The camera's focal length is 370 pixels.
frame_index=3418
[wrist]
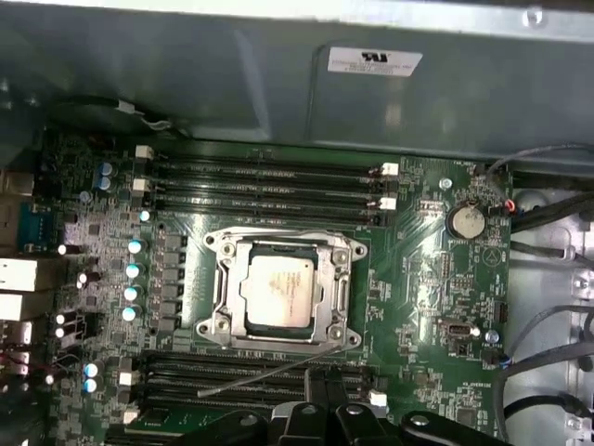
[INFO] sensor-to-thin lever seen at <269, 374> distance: 8.9 inches
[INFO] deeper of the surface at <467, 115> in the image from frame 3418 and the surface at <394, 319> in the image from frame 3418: the surface at <394, 319> in the image from frame 3418
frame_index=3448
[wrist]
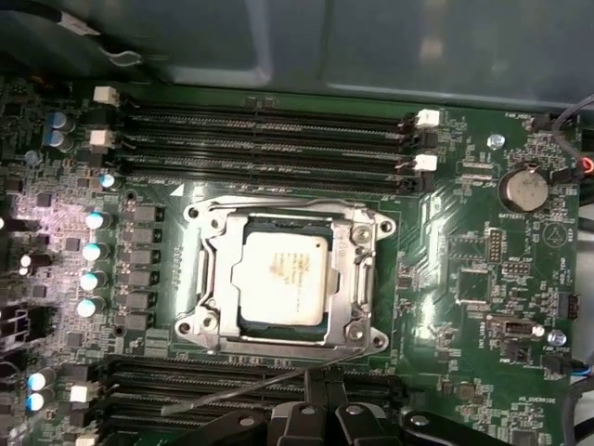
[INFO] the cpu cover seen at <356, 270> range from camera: 6.8 inches
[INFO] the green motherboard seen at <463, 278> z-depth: 7.1 inches
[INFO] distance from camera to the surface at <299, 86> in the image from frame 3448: 6.9 inches
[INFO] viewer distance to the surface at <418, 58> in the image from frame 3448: 5.7 inches
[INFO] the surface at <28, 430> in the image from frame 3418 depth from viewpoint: 8.5 inches
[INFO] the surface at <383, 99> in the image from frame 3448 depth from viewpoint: 7.2 inches
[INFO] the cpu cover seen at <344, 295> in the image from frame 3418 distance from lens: 8.9 inches
